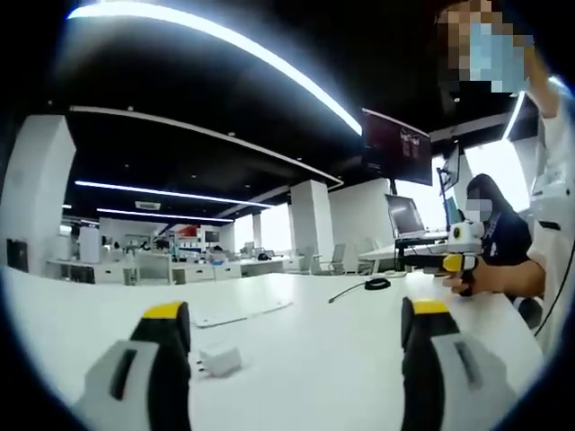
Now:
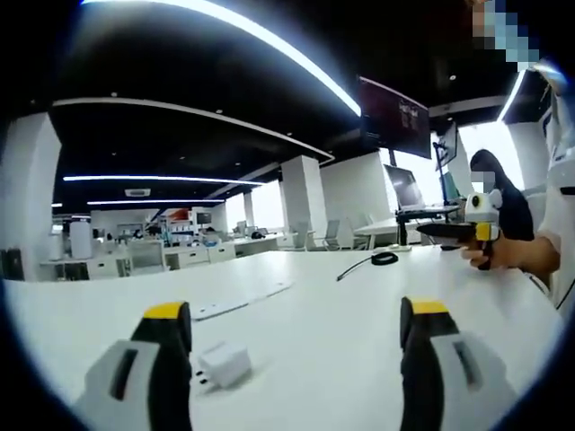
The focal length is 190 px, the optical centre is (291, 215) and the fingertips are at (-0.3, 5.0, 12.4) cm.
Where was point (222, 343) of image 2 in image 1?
[221, 342]
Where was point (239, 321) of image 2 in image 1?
[238, 331]
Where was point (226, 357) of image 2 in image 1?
[223, 351]
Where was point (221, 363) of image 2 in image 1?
[218, 354]
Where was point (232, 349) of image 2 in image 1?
[229, 346]
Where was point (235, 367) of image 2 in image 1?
[229, 360]
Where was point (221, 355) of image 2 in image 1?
[219, 349]
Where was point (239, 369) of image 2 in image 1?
[232, 363]
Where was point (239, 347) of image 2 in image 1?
[235, 345]
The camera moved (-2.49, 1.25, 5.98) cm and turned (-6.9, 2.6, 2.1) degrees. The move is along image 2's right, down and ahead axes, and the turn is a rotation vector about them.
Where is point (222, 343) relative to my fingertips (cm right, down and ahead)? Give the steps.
Match in image 1: (221, 342)
Lens distortion: too large to triangulate
Depth ≈ 16.7 cm
Right of the camera ≈ -7.7 cm
Down from the camera ≈ 14.4 cm
From the fingertips = (right, down, depth) - fingertips = (-7.7, 14.4, 16.7) - (-0.3, 5.0, 12.4) = (-7.4, 9.4, 4.3) cm
Is that point where the fingertips would close? no
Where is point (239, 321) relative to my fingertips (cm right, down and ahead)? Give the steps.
Match in image 1: (238, 331)
Lens distortion: too large to triangulate
Depth ≈ 29.2 cm
Right of the camera ≈ -9.4 cm
Down from the camera ≈ 19.2 cm
From the fingertips = (right, down, depth) - fingertips = (-9.4, 19.2, 29.2) - (-0.3, 5.0, 12.4) = (-9.1, 14.2, 16.8) cm
Is that point where the fingertips would close? no
